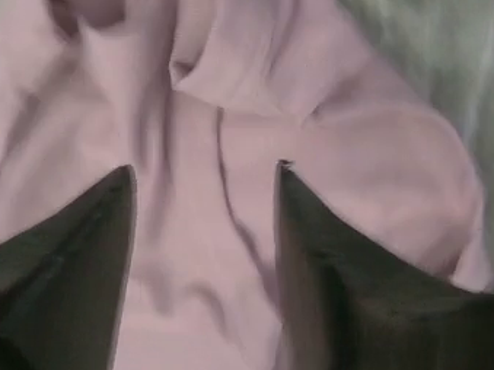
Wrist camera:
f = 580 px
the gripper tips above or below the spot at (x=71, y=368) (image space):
above
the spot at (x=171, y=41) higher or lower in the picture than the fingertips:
higher
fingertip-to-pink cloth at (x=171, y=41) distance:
10.8 cm
